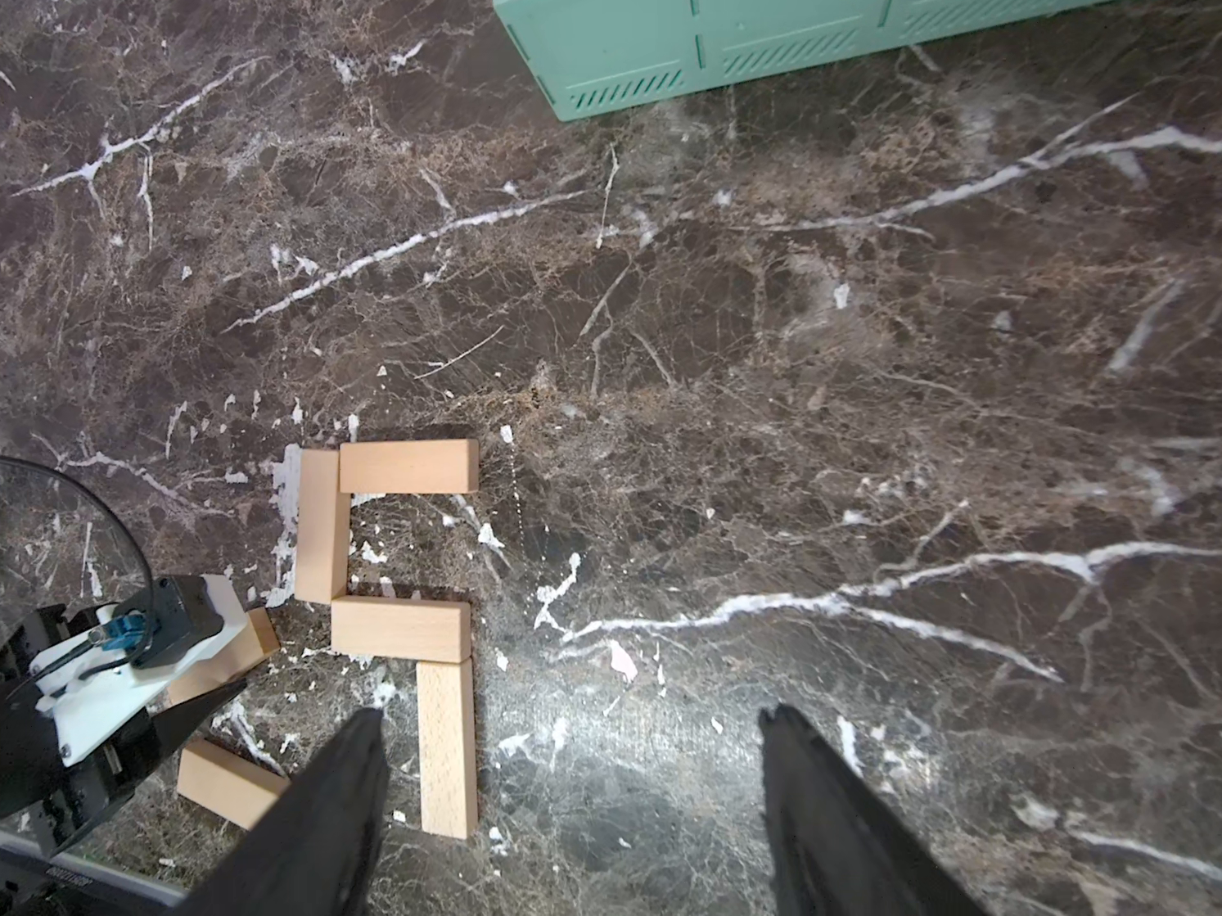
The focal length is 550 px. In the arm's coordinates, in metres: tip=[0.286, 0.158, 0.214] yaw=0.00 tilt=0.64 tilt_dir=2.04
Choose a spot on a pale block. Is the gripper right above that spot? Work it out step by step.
Pale block: pixel (377, 627)
Spot straight below the gripper: (700, 571)
Gap right in the picture ≈ -0.188 m
Gap up in the picture ≈ -0.039 m
Picture right, in the arm's axes = (cos(yaw), sin(yaw)) = (cos(0.00), sin(0.00)) = (1.000, 0.000)
Picture up, in the arm's axes = (-sin(yaw), cos(yaw)) = (0.000, 1.000)
Move = gap right · picture right + gap up · picture up = -0.188 · (1.000, 0.000) + (-0.039) · (0.000, 1.000) = (-0.188, -0.039) m
Target = tip + move = (0.286, 0.158) + (-0.188, -0.039) = (0.098, 0.119) m
Length of the move = √((-0.188)² + (-0.039)²) = 0.192 m
Lined up (within 0.02 m)? 0.192 ≥ 0.02, so no
